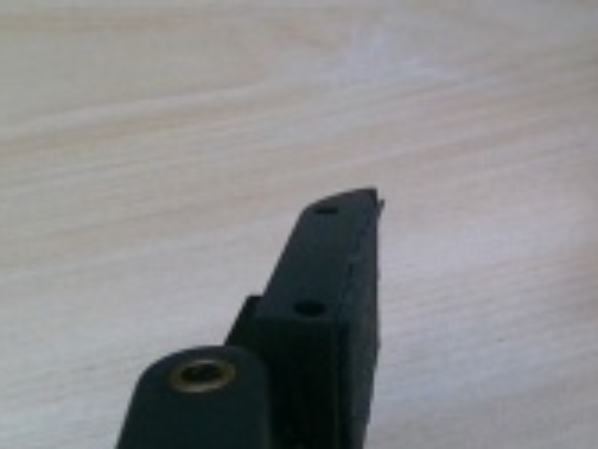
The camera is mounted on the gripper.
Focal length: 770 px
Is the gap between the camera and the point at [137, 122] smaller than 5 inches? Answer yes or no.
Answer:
no
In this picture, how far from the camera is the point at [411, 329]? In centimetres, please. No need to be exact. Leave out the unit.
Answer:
15
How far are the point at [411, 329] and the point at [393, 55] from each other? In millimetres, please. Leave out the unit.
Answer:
81
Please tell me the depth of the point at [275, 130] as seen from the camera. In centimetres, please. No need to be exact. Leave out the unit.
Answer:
19
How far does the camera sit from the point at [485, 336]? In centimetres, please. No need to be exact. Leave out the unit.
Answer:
15
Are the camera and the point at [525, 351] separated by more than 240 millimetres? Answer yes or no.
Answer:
no
